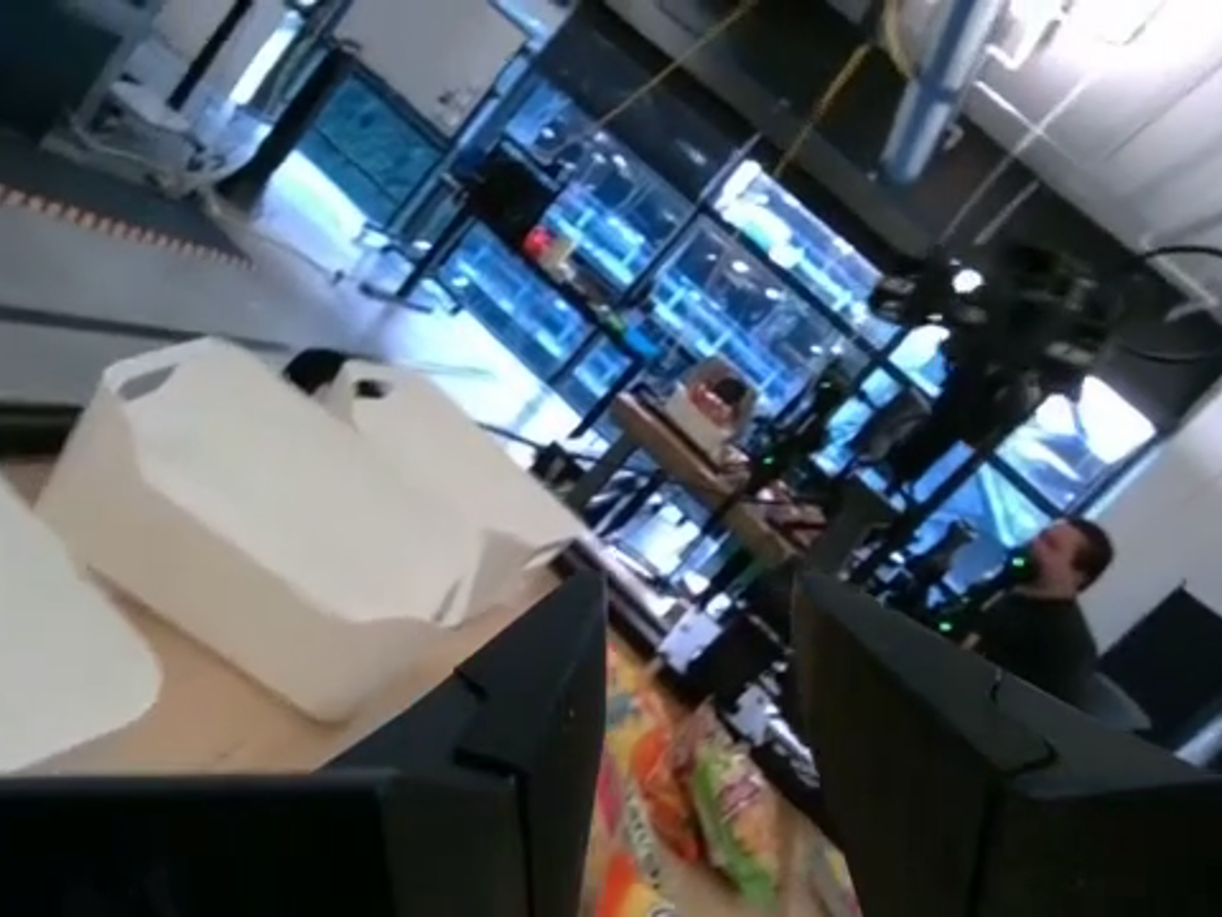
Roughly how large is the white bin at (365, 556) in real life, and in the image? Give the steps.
Actual size: about 17.8 cm
Edge pixels: (92, 403), (424, 648)
Size in pixels = sqrt((424 - 92)^2 + (648 - 403)^2) = 413 px
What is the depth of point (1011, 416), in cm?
66.3
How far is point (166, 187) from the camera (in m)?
3.48
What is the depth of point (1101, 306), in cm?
64.1
